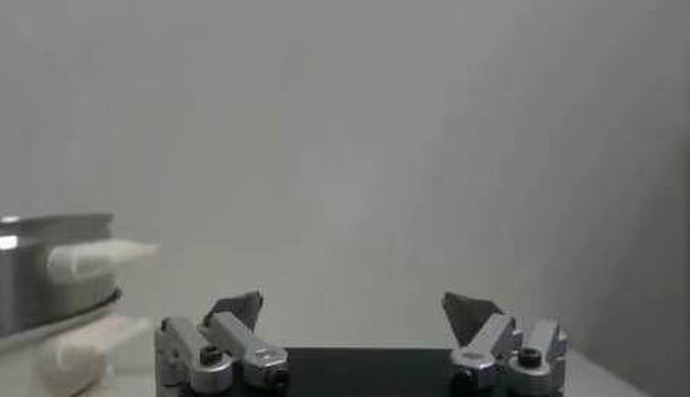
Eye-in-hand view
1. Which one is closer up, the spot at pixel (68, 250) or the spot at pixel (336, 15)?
The spot at pixel (68, 250).
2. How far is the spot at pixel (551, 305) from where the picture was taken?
70.6 cm.
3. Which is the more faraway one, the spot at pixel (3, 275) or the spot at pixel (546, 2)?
The spot at pixel (546, 2).
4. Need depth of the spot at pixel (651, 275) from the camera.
71.7 cm.
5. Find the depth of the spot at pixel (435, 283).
69.2 cm.
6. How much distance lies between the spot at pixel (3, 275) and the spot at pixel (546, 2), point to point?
72.6 cm.
